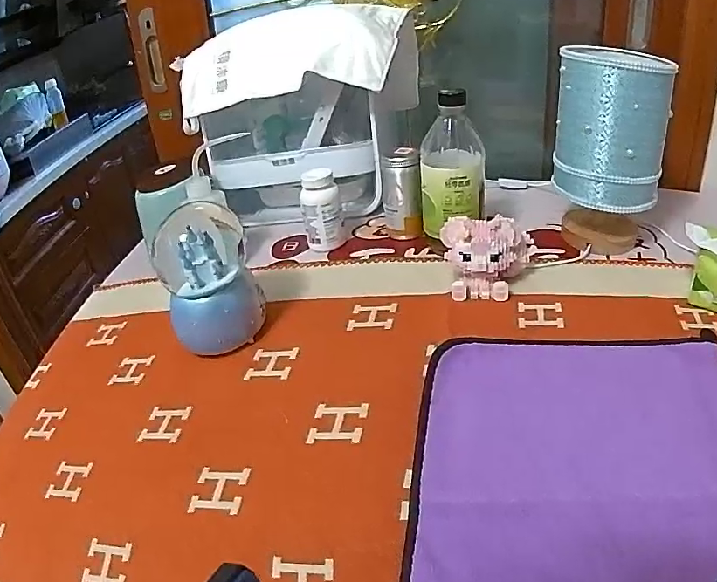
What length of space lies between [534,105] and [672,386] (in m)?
0.566

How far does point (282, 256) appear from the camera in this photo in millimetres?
717

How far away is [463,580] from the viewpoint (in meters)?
0.305

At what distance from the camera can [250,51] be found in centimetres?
66.0

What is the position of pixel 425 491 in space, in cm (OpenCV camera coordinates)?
(4.7, 14.5, 36.9)

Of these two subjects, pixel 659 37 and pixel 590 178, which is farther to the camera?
pixel 659 37

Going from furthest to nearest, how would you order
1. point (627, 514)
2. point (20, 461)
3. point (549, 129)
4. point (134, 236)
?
point (134, 236) > point (549, 129) > point (20, 461) > point (627, 514)

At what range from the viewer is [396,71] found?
2.404ft

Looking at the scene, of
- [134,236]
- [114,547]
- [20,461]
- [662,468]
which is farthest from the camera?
[134,236]

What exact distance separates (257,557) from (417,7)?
2.475 feet

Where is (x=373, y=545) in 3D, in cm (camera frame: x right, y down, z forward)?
(0.6, 17.6, 34.6)

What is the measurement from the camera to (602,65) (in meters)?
0.502

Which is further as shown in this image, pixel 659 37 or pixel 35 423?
pixel 659 37

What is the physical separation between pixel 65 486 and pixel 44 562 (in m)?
0.082

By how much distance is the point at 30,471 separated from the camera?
467mm

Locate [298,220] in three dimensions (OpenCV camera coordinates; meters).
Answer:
(-0.091, -0.107, 0.799)

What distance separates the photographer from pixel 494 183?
834 millimetres

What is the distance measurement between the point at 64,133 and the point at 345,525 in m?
1.793

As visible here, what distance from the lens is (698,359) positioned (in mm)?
431

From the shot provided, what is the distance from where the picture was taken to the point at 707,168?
0.758 metres

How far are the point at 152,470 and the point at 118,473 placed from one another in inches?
1.52

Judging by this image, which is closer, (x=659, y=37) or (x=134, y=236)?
(x=659, y=37)

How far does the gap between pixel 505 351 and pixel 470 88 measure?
1.695 ft
